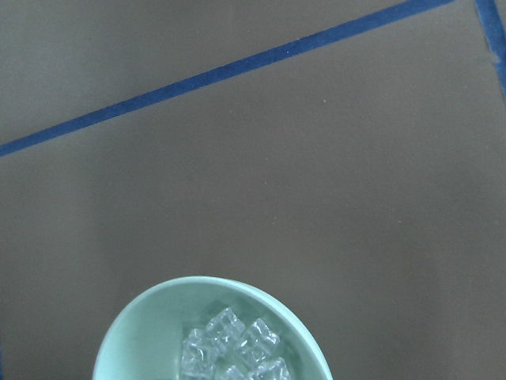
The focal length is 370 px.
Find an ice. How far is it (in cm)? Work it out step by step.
Location: (255, 347)
Edges: (241, 359), (270, 330)
Size in the image = √((270 − 241)² + (359 − 330)²) = 41 px
Physical size ≈ 2.6 cm
Distance from the camera = focal length × physical size ÷ size in the image = 370 × 2.6 ÷ 41 = 23.5 cm
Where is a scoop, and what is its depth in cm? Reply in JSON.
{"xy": [141, 343], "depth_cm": 21.7}
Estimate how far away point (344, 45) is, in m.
0.231
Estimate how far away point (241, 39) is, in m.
0.254
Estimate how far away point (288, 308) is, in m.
0.230
